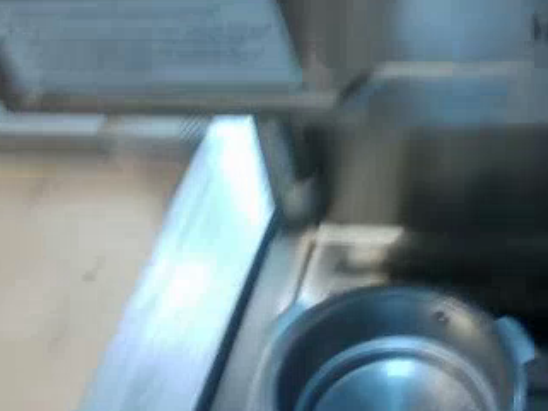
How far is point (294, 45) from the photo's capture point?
0.218 m

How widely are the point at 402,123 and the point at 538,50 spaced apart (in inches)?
1.44

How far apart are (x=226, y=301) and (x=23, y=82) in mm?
198

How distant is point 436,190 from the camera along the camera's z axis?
405 millimetres

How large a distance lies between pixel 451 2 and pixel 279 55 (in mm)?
40

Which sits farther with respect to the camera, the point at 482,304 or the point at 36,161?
the point at 36,161

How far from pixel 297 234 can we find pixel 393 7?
249 mm

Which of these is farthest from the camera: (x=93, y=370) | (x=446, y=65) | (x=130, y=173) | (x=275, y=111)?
(x=130, y=173)

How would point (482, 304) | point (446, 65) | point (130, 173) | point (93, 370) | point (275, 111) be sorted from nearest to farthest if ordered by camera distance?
point (446, 65)
point (275, 111)
point (482, 304)
point (93, 370)
point (130, 173)

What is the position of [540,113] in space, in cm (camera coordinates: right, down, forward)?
(5.5, -1.9, 21.4)

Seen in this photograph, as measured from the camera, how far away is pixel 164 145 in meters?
0.529

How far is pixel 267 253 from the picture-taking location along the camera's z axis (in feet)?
1.468

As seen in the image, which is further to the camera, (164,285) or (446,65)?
(164,285)

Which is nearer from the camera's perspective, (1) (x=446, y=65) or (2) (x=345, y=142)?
(1) (x=446, y=65)

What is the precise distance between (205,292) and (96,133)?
0.569ft

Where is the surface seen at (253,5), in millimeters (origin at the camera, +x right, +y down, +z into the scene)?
(-4, -40, 213)

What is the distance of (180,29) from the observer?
0.735 feet

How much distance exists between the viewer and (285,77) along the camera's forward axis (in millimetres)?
226

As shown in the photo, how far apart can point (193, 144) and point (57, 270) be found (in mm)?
103

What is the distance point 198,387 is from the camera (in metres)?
0.409

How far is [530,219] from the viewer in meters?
0.402

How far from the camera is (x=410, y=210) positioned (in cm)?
41.8

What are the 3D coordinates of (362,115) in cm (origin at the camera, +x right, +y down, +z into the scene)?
(1.9, -2.0, 22.8)
